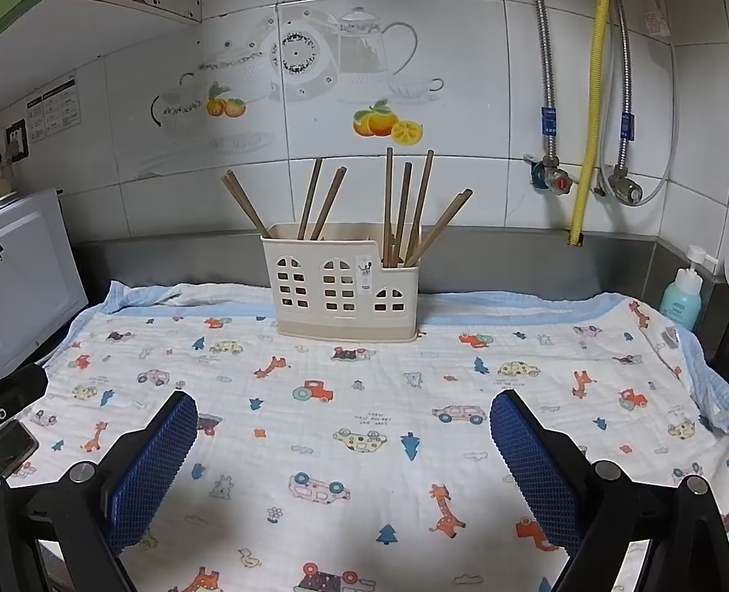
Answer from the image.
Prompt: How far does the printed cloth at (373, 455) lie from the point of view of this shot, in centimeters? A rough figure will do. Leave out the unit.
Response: 33

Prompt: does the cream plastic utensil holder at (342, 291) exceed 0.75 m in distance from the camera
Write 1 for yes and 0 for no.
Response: 0

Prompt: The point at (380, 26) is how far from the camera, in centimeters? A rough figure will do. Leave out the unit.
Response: 43

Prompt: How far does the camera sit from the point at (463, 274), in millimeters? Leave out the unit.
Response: 574

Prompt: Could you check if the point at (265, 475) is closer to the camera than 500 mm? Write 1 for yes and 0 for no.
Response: 1

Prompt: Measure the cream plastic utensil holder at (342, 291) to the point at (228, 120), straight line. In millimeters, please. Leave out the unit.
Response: 323

